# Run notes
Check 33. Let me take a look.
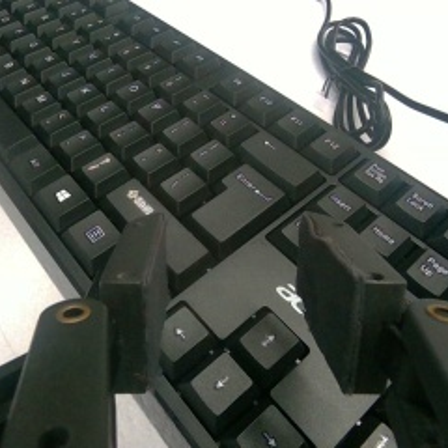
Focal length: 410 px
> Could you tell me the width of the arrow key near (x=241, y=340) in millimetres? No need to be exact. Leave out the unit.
16
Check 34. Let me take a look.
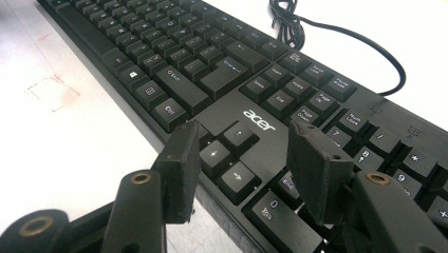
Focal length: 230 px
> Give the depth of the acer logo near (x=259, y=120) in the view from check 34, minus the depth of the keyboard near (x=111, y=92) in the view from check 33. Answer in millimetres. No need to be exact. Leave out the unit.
-52
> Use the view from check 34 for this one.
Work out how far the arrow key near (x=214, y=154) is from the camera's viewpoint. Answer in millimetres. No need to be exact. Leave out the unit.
128
